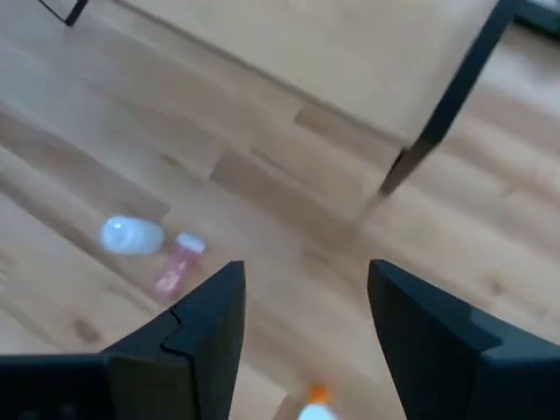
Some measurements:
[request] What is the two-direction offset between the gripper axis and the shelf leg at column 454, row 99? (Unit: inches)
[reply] 3.0 inches to the right / 1.7 inches up
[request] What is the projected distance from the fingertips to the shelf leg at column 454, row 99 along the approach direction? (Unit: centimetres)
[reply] 9.6 centimetres
